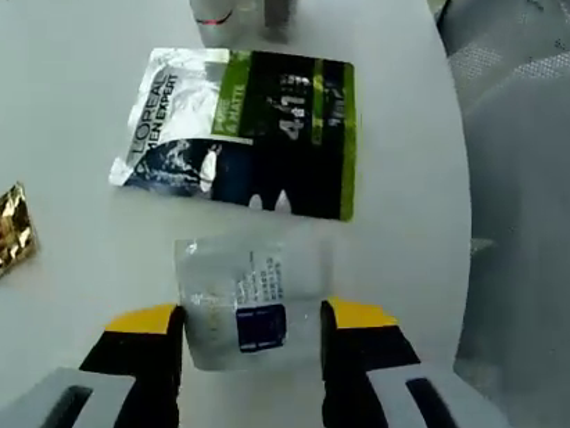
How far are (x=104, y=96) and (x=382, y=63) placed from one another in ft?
0.740

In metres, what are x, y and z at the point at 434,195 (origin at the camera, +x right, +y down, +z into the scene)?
(0.108, -0.009, 0.191)

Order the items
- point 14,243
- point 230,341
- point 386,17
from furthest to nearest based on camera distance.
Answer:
point 386,17, point 14,243, point 230,341

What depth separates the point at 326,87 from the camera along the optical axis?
19.6 centimetres

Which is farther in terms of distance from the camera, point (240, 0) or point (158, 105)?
point (158, 105)

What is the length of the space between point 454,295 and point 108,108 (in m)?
0.288

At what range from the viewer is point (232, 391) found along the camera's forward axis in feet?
0.514

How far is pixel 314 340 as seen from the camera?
0.128 metres

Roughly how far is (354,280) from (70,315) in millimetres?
188

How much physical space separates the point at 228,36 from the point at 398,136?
5.69 inches

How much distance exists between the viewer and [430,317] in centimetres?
17.5

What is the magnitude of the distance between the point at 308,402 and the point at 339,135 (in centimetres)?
17.6

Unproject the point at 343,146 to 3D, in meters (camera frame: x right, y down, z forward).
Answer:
(0.039, -0.044, 0.189)

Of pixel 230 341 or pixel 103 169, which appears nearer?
pixel 230 341

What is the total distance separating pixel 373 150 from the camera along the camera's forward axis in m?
0.192

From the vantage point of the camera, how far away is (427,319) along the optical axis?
0.575ft

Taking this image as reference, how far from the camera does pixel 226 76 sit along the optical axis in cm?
18.8

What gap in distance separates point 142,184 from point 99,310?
90 millimetres

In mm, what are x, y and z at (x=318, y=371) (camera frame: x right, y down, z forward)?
(24, 98, 164)

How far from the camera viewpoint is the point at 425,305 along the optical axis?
0.579 feet

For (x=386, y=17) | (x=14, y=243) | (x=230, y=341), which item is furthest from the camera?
(x=386, y=17)

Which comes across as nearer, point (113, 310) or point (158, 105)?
point (113, 310)

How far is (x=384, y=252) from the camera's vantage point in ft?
0.592
